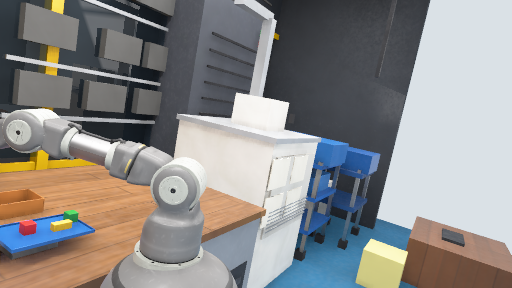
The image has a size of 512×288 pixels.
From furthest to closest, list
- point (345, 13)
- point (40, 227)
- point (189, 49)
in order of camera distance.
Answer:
point (345, 13) → point (189, 49) → point (40, 227)

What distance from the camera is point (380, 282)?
2.879 m

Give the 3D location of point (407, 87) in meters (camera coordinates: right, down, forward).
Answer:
(2.036, -0.759, 4.317)

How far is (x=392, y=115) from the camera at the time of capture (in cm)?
441.9

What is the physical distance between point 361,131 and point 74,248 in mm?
4153

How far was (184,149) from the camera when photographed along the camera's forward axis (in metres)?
2.630

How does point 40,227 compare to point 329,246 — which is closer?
point 40,227

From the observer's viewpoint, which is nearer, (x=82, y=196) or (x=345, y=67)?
(x=82, y=196)

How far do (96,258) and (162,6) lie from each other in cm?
263.4

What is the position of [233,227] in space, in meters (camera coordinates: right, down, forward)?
(-0.115, 0.426, 1.640)

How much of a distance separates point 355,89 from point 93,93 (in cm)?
345.2

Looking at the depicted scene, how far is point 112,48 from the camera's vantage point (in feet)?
8.980

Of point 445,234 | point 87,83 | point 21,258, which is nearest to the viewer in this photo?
point 21,258

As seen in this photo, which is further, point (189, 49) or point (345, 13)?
point (345, 13)

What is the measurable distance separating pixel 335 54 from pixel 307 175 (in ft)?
8.615

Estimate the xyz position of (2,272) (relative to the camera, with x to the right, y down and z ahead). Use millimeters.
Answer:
(-739, 374, 936)

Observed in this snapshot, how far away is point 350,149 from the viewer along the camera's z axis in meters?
3.883

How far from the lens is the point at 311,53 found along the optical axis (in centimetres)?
499.4

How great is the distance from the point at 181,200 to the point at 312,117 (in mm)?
4455

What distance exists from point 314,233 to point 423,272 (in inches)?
48.57

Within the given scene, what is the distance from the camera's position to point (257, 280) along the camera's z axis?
2494 mm

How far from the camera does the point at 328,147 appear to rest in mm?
3097

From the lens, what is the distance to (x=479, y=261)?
2.875 metres
